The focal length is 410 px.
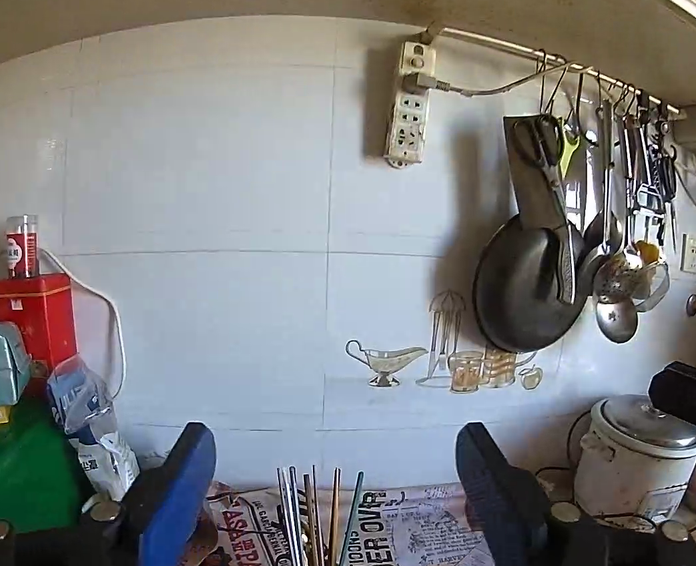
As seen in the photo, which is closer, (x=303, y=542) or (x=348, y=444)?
(x=303, y=542)

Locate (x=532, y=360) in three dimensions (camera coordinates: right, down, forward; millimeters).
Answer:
(336, 134, 683)

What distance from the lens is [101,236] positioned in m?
0.56

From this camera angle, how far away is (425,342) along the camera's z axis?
652mm

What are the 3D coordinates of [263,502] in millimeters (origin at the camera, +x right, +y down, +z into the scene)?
(-146, 379, 628)

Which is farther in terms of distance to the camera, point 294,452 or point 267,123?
point 294,452

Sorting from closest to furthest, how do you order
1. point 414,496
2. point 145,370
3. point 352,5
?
point 352,5
point 145,370
point 414,496

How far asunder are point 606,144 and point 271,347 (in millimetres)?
644

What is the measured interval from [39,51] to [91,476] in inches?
28.75

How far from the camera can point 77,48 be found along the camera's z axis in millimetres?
510

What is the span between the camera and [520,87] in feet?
2.01

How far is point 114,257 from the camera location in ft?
1.87

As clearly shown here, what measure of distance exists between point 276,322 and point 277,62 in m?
0.41

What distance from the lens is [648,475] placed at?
489 mm

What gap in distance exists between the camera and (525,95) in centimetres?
61.5

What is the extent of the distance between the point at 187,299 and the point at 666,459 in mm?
823

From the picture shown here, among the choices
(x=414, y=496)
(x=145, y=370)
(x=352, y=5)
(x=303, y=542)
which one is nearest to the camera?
(x=303, y=542)

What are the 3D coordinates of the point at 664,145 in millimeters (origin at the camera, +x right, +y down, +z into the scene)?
(612, -285, 587)

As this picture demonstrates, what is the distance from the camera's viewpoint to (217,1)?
1.596ft

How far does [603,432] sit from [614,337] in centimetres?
16.8

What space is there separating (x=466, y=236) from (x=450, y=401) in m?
0.28

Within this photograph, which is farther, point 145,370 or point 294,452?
point 294,452

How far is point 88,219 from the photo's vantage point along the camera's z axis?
55.7 centimetres
